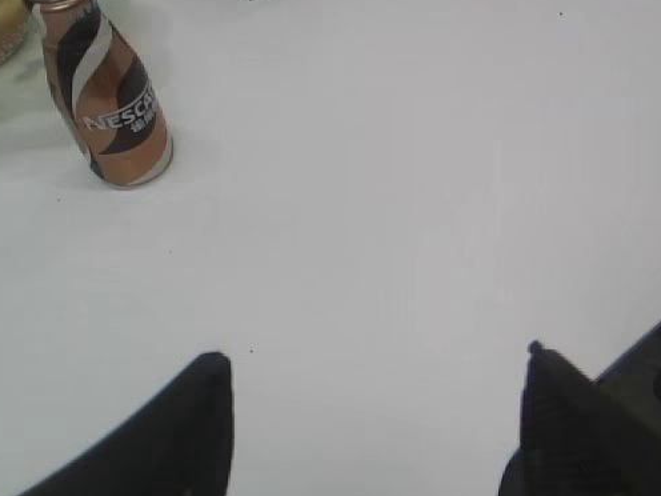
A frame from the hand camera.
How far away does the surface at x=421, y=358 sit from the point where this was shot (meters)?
0.373m
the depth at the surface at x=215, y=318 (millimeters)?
397mm
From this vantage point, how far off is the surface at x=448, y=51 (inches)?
20.4in
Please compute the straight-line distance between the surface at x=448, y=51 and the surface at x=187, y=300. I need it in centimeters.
28.6cm
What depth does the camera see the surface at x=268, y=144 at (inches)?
18.6in
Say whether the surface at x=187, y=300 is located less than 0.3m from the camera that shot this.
no
